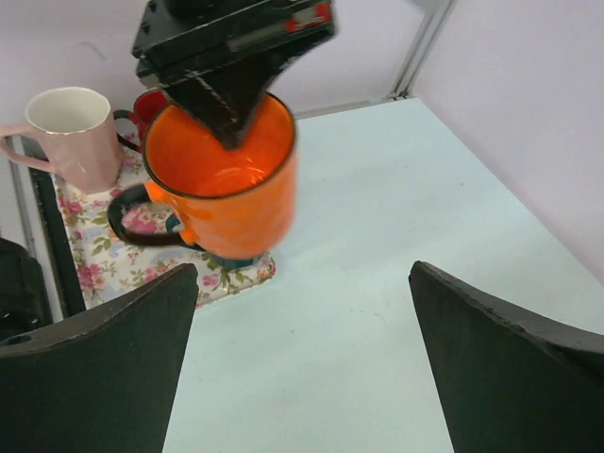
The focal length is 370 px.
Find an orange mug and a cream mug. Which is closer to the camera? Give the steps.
Orange mug: pixel (231, 198), depth ≈ 19.0 cm
Cream mug: pixel (70, 120), depth ≈ 44.2 cm
Depths: 19.0 < 44.2
Closer to the camera: orange mug
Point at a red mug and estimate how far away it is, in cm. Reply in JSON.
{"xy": [152, 101], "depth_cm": 49.7}
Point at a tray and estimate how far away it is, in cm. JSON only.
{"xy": [111, 268], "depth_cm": 42.9}
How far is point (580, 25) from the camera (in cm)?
53.0
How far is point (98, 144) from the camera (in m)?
0.42
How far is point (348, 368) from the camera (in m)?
0.43
